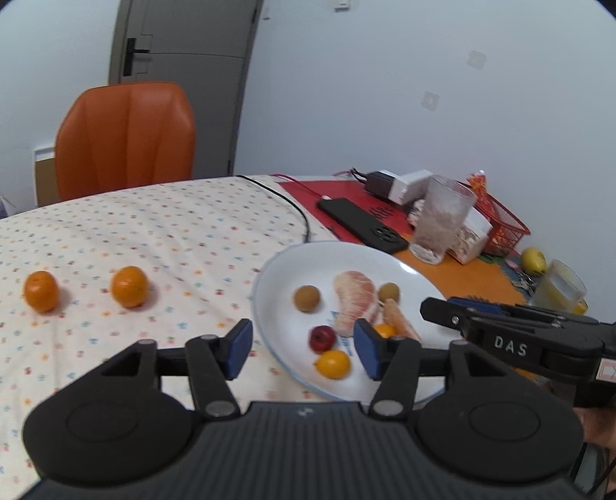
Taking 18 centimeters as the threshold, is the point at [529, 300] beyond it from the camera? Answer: Yes.
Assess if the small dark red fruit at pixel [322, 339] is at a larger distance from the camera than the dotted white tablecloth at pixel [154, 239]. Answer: No.
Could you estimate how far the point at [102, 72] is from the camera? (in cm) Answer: I'd say 107.0 centimeters.
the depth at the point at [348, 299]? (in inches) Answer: Close to 11.4 inches.
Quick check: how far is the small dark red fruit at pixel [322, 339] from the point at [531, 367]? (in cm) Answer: Roughly 16.5 centimeters.
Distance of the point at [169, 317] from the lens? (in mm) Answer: Close to 246 millimeters.
